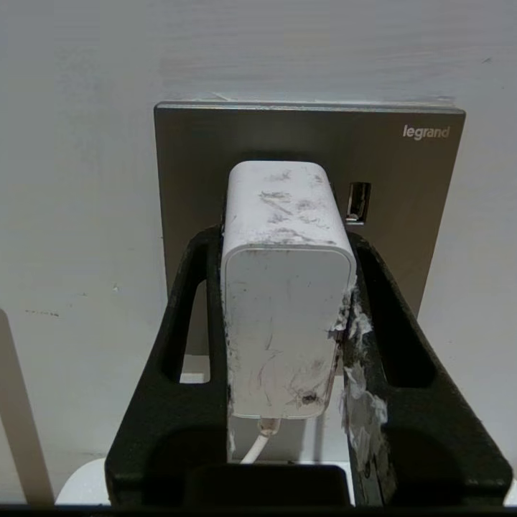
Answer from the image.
Would you mind estimating how wide the adapter at (286, 286) is?
1.1 inches.
If I'm looking through this camera, how far away is the wall socket at (410, 208)?
5.9 inches.
Looking at this picture, how long is the adapter at (286, 286)?
2.7 inches.
